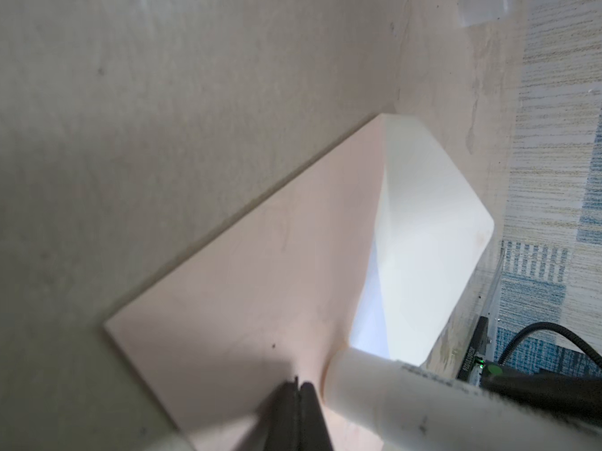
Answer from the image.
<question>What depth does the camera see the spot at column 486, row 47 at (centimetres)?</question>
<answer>around 25.7cm</answer>
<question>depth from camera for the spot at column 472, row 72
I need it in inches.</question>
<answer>around 9.0in</answer>
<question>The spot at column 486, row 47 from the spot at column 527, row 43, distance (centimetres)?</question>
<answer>around 34.4cm</answer>
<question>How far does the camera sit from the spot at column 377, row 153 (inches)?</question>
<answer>around 4.8in</answer>
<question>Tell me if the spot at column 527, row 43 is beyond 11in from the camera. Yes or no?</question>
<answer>yes</answer>
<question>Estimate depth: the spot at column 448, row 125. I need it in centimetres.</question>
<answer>around 19.9cm</answer>
